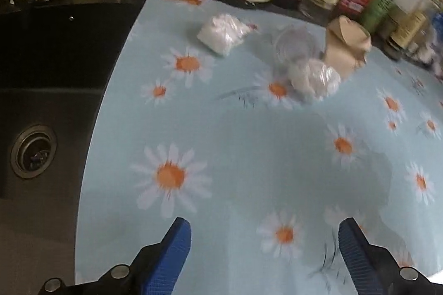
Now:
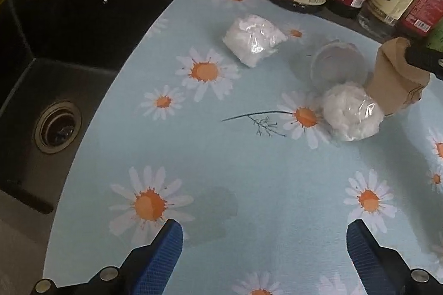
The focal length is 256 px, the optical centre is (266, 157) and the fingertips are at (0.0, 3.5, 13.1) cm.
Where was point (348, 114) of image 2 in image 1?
[313, 80]
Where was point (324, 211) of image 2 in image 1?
[311, 159]
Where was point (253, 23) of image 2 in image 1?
[223, 19]
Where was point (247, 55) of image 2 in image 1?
[222, 46]
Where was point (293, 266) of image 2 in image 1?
[300, 205]
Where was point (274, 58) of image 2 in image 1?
[240, 47]
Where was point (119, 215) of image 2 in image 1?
[144, 190]
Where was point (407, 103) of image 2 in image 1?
[356, 67]
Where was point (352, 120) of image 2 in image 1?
[317, 83]
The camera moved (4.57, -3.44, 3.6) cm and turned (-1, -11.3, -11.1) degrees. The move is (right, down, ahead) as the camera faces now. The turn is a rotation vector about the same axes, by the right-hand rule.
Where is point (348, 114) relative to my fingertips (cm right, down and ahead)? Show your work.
Match in image 1: (313, 80)
Lens distortion: small
Corrected for the turn = (313, 80) rotated by (1, 11.3, 11.1) degrees = (384, 86)
Disparity in x = 384 − 348 = 36 px
Pixels from centre = 384 − 266 = 118 px
Depth = (focal length × move right − pixels from centre × move ahead) / disparity = (256 × 4.57 − 118 × 3.6) / 36 = (1169.92 − 424.8) / 36 = 745.12 / 36 = 20.7 cm
Right of the camera ≈ 6.9 cm
Down from the camera ≈ -3.6 cm
Offset = (right, down, depth) − fingertips = (6.9, -3.6, 20.7) − (0.0, 3.5, 13.1) = (6.9, -7.1, 7.6) cm
Between the fingers? no
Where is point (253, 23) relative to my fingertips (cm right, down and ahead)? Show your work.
Match in image 1: (223, 19)
Lens distortion: large, but it has little effect on this depth
Corrected for the turn = (223, 19) rotated by (1, 11.3, 11.1) degrees = (301, 13)
Disparity in x = 301 − 253 = 48 px
Pixels from centre = 301 − 266 = 35 px
Depth = (focal length × move right − pixels from centre × move ahead) / disparity = (256 × 4.57 − 35 × 3.6) / 48 = (1169.92 − 126) / 48 = 1043.92 / 48 = 21.7 cm
Right of the camera ≈ -1.3 cm
Down from the camera ≈ -12.6 cm
Offset = (right, down, depth) − fingertips = (-1.3, -12.6, 21.7) − (0.0, 3.5, 13.1) = (-1.3, -16.1, 8.6) cm
Between the fingers? no
